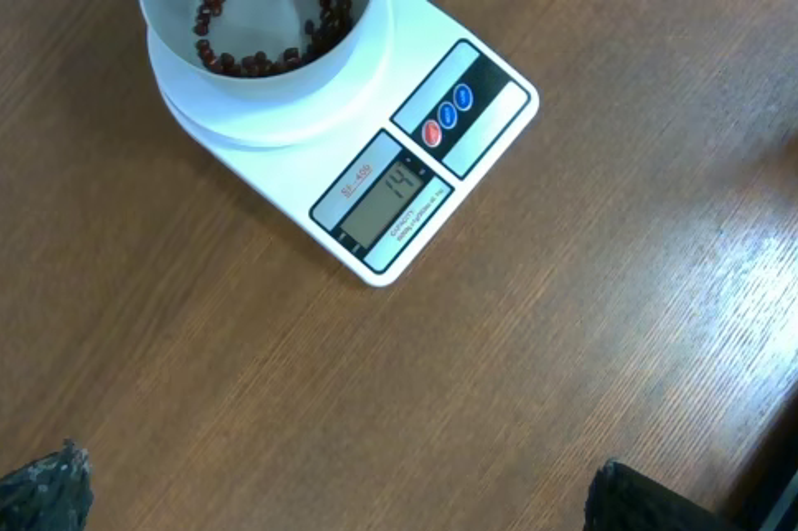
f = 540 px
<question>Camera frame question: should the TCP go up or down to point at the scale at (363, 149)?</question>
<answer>up</answer>
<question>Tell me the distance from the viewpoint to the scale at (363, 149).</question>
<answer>0.311 m</answer>
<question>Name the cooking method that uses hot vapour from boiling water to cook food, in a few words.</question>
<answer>Steaming</answer>
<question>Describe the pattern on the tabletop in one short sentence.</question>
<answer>The tabletop has a streaky brown wood grain.</answer>
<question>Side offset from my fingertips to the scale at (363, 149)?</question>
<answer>right by 0.009 m</answer>
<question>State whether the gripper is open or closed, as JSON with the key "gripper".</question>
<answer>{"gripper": "open"}</answer>
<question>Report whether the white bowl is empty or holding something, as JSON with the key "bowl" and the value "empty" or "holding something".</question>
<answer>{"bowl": "holding something"}</answer>
